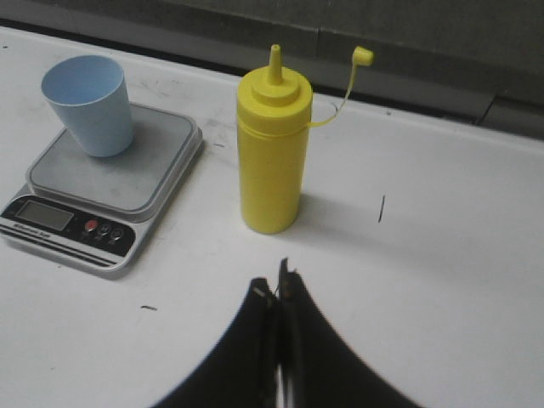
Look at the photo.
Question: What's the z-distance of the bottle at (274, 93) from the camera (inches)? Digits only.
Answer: 12.3

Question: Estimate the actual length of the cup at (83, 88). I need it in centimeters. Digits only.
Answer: 9.8

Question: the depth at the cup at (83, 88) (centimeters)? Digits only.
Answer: 43.1

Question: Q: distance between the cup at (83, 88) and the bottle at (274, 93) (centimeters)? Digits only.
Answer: 23.0

